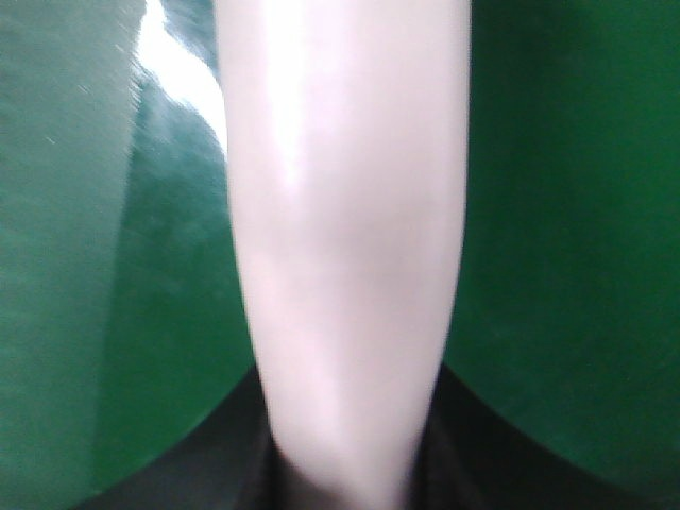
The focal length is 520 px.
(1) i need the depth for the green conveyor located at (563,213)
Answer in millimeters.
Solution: 234 mm
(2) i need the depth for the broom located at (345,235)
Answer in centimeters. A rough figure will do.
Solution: 8 cm
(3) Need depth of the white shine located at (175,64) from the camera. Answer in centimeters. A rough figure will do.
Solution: 25 cm
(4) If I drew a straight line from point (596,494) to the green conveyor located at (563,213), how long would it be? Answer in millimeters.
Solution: 188 mm
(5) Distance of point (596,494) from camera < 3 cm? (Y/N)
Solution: N
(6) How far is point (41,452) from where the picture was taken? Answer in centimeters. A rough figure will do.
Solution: 28 cm
